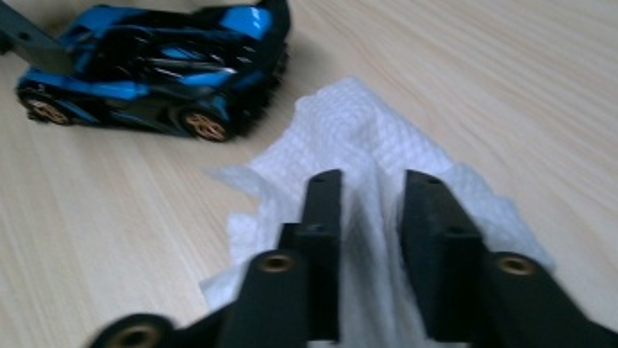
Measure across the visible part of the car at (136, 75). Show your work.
True size ≈ 12.8 cm
Opposite edges: (16, 87), (284, 62)
Size in pixels = √((284 − 16)² + (87 − 62)²) = 269 px
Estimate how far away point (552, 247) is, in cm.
12.8
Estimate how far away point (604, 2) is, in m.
0.189
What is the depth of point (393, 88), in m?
0.178
